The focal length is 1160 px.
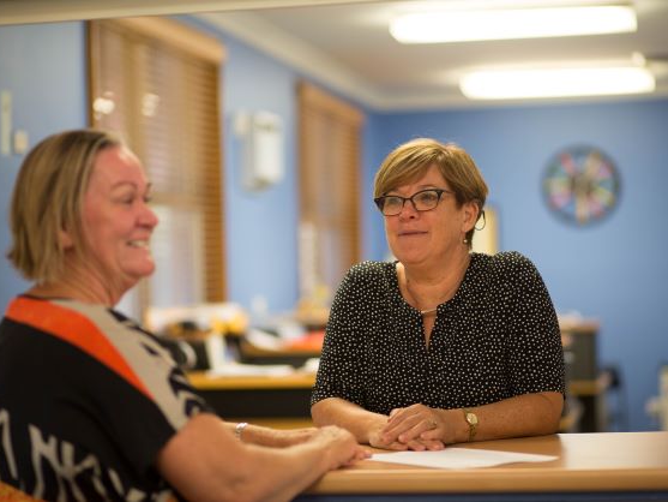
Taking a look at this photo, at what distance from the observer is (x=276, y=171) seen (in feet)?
24.4

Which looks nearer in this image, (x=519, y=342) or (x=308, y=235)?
(x=519, y=342)

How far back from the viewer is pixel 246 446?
5.82ft

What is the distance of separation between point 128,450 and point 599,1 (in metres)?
5.64

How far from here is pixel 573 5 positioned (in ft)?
21.9

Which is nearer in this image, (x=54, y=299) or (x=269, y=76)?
(x=54, y=299)

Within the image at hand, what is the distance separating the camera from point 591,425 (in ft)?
27.3

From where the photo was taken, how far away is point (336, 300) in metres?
2.66

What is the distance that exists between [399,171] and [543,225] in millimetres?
8350

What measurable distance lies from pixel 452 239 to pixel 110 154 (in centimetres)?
106

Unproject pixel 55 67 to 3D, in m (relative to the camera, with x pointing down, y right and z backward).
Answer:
(-0.75, -1.14, -4.74)

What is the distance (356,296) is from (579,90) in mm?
6866

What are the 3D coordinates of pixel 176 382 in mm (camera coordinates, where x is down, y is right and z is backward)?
(194, -232, -1715)

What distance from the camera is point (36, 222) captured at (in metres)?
1.71

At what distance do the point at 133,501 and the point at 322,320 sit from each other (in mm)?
5798

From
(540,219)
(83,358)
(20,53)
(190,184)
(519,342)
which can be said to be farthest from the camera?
(540,219)

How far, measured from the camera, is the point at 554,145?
35.3ft

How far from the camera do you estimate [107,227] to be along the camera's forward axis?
1.74 meters

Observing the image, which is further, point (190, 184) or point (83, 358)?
point (190, 184)

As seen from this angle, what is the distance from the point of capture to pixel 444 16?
22.4ft

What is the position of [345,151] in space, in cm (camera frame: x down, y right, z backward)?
(-84, 10, -987)

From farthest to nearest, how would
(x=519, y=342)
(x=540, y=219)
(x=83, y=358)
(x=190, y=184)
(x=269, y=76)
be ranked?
1. (x=540, y=219)
2. (x=269, y=76)
3. (x=190, y=184)
4. (x=519, y=342)
5. (x=83, y=358)

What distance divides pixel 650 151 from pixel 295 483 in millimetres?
9245
